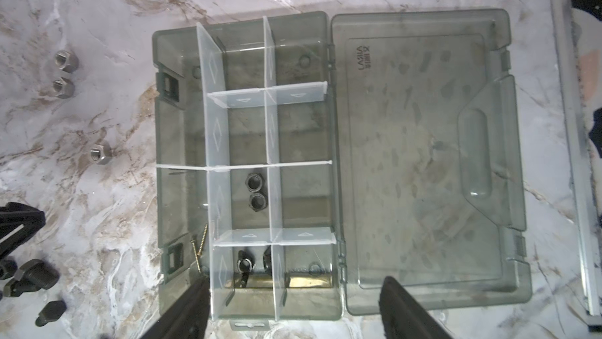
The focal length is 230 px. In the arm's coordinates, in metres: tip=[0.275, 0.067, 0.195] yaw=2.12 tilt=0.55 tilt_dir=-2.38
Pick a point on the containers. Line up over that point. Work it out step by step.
Containers: at (174, 130)
Going straight down, the gripper lands at: (312, 217)
Gap right in the image ≈ -0.168 m
Gap up in the image ≈ 0.101 m
Image right, in the arm's axes = (cos(yaw), sin(yaw)) = (cos(2.12), sin(2.12)) = (-0.522, 0.853)
Image up, in the arm's axes = (-sin(yaw), cos(yaw)) = (-0.853, -0.522)
Move = gap right * image right + gap up * image up = -0.168 * (-0.522, 0.853) + 0.101 * (-0.853, -0.522) = (0.002, -0.196) m
Target = tip + move = (0.275, 0.067) + (0.002, -0.196) = (0.277, -0.129) m
Distance to move = sqrt(0.002^2 + (-0.196)^2) = 0.196 m
Already lined up (within 0.02 m)? 0.196 >= 0.02, so no
